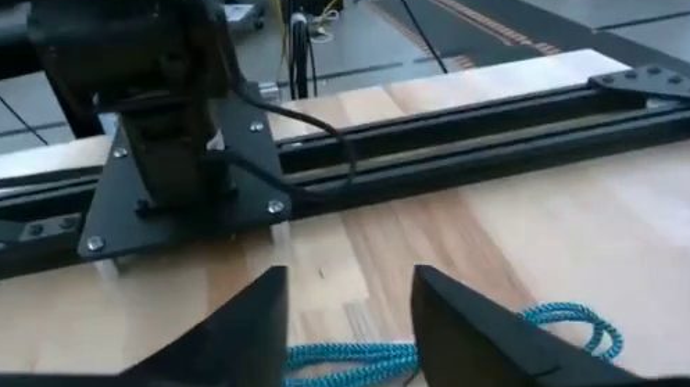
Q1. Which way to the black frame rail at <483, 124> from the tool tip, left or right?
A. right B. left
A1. A. right

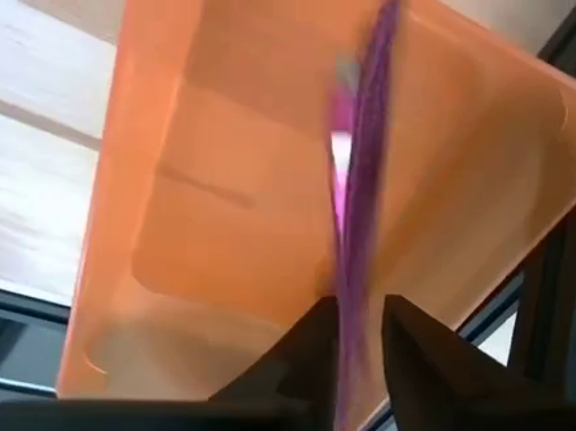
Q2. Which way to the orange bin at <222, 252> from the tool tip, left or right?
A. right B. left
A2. B. left

